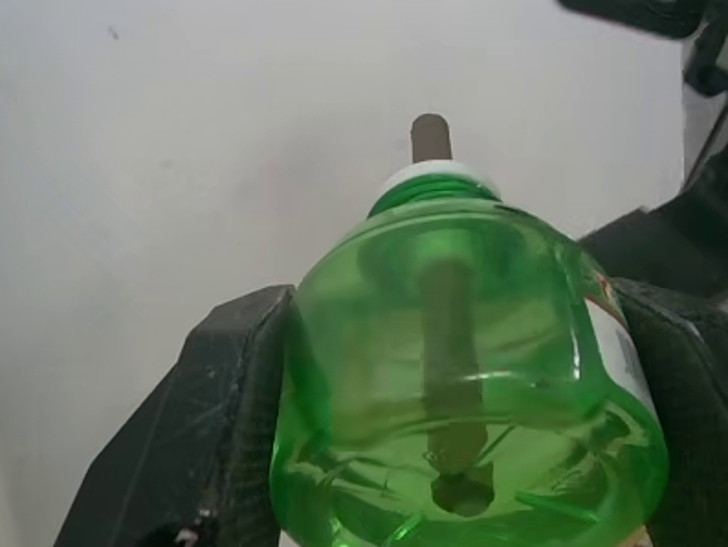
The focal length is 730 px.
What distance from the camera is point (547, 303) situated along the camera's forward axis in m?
0.077

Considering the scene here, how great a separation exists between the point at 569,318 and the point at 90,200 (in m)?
0.167

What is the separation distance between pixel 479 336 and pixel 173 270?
0.568ft

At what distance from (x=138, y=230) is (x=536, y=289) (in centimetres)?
16.7

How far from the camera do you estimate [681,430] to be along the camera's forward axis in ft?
0.244

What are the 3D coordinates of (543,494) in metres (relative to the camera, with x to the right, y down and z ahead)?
(0.020, 0.024, 0.080)

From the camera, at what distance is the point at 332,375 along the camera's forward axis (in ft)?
0.258

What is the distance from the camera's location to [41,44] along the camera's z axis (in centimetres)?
19.3

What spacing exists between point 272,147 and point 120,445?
0.203 meters

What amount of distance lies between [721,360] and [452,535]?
35mm

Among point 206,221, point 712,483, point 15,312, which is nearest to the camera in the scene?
point 712,483

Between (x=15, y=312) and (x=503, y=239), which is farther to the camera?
(x=15, y=312)

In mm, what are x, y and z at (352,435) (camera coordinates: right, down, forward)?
(-1, 17, 75)

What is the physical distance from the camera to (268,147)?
10.22 inches

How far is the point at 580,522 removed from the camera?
8.0 centimetres

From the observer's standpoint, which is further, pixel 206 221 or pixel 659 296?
pixel 206 221

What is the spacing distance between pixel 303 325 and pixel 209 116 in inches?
6.70

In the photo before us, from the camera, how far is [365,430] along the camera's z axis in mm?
75

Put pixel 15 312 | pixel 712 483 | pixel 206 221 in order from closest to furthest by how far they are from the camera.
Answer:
1. pixel 712 483
2. pixel 15 312
3. pixel 206 221

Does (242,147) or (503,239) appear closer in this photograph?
(503,239)

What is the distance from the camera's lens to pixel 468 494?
0.081m

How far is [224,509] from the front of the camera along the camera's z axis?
0.206 feet

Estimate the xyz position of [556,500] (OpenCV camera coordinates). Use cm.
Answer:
(2.1, 2.5, 8.0)
